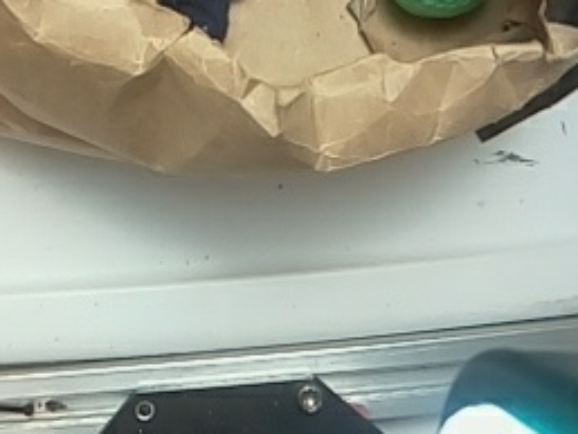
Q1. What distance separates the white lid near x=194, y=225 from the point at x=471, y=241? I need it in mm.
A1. 104 millimetres

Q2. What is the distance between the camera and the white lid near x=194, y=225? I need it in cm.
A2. 27.9 centimetres

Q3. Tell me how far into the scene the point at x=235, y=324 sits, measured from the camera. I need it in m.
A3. 0.281 metres

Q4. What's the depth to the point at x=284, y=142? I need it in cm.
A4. 18.4 centimetres

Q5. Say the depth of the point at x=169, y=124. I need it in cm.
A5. 18.4 centimetres

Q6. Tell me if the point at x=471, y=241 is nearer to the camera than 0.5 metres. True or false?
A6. true

